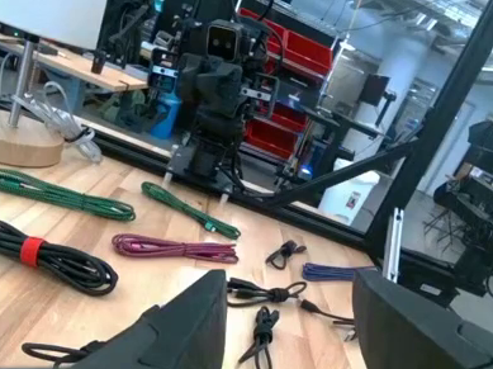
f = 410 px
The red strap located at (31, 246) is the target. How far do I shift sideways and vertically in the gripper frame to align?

left: 8.4 in, down: 3.6 in

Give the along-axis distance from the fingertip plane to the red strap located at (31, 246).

9.4 in

